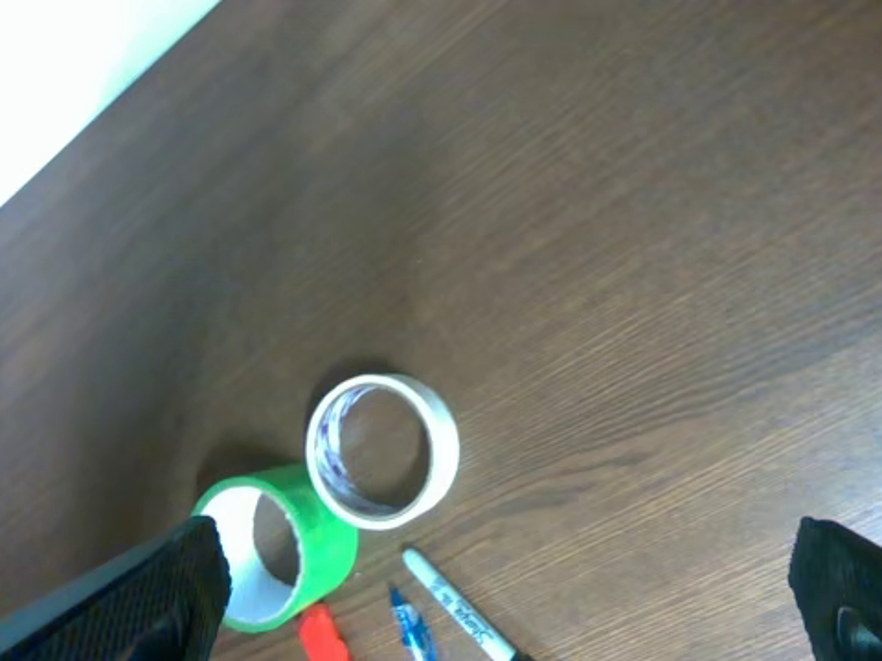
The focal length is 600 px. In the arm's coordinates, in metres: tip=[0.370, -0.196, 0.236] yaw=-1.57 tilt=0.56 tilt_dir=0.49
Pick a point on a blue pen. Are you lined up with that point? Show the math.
Blue pen: pixel (416, 634)
Where the gripper would land: (641, 417)
Offset right in the image: about -0.133 m
Offset up in the image: about -0.133 m
Image right, in the arm's axes = (cos(yaw), sin(yaw)) = (cos(-1.57), sin(-1.57)) = (0.001, -1.000)
Image up, in the arm's axes = (-sin(yaw), cos(yaw)) = (1.000, 0.001)
Move = offset right * image right + offset up * image up = -0.133 * (0.001, -1.000) + (-0.133) * (1.000, 0.001) = (-0.133, 0.133) m
Target = tip + move = (0.370, -0.196) + (-0.133, 0.133) = (0.237, -0.063) m
Distance to move = sqrt((-0.133)^2 + 0.133^2) = 0.188 m
Lined up (within 0.02 m)? 0.188 >= 0.02, so no
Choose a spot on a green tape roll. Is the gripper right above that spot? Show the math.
Green tape roll: pixel (265, 604)
Where the gripper would land: (641, 417)
Offset right in the image: about -0.224 m
Offset up in the image: about -0.119 m
Image right, in the arm's axes = (cos(yaw), sin(yaw)) = (cos(-1.57), sin(-1.57)) = (0.001, -1.000)
Image up, in the arm's axes = (-sin(yaw), cos(yaw)) = (1.000, 0.001)
Move = offset right * image right + offset up * image up = -0.224 * (0.001, -1.000) + (-0.119) * (1.000, 0.001) = (-0.119, 0.224) m
Target = tip + move = (0.370, -0.196) + (-0.119, 0.224) = (0.251, 0.028) m
Distance to move = sqrt((-0.119)^2 + 0.224^2) = 0.254 m
Lined up (within 0.02 m)? 0.254 >= 0.02, so no
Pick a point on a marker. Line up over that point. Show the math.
Marker: pixel (460, 608)
Where the gripper would land: (641, 417)
Offset right in the image: about -0.103 m
Offset up in the image: about -0.113 m
Image right, in the arm's axes = (cos(yaw), sin(yaw)) = (cos(-1.57), sin(-1.57)) = (0.001, -1.000)
Image up, in the arm's axes = (-sin(yaw), cos(yaw)) = (1.000, 0.001)
Move = offset right * image right + offset up * image up = -0.103 * (0.001, -1.000) + (-0.113) * (1.000, 0.001) = (-0.113, 0.103) m
Target = tip + move = (0.370, -0.196) + (-0.113, 0.103) = (0.257, -0.093) m
Distance to move = sqrt((-0.113)^2 + 0.103^2) = 0.153 m
Lined up to begin with (within 0.02 m)? 0.153 >= 0.02, so no
